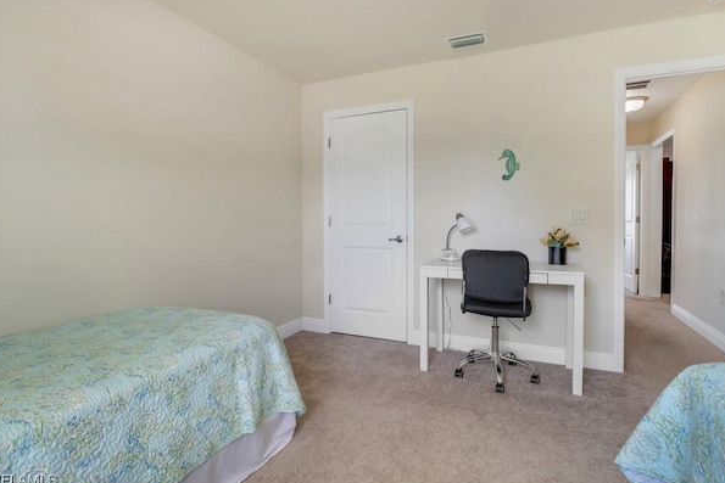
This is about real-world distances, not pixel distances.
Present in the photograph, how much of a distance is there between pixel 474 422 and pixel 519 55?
260 centimetres

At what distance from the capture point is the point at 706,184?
3.33 m

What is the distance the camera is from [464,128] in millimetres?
3013

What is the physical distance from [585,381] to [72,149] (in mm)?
3314

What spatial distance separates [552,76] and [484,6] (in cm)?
84

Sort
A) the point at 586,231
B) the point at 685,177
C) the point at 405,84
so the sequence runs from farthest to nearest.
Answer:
the point at 685,177, the point at 405,84, the point at 586,231

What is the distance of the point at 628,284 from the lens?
215 inches

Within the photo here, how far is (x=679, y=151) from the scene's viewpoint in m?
3.97

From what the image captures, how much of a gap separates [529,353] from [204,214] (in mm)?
2649

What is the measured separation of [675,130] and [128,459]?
544 centimetres

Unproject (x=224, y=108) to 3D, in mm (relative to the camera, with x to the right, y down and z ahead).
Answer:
(-1017, -983, 2732)

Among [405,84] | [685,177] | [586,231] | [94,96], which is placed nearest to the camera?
[94,96]

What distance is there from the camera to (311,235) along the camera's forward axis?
3.65m

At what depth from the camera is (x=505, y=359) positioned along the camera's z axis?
9.04ft

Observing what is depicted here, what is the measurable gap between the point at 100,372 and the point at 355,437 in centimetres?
121

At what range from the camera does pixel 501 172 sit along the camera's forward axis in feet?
9.57

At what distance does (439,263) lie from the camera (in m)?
2.82

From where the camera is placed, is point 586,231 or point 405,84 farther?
point 405,84

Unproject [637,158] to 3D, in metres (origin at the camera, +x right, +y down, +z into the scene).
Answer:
(3.80, -1.14, 5.10)

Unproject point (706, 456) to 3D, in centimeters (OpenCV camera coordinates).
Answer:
(91, 57, 99)

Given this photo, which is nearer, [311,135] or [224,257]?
[224,257]

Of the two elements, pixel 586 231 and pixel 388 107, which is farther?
pixel 388 107

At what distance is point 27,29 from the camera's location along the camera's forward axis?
1664 millimetres
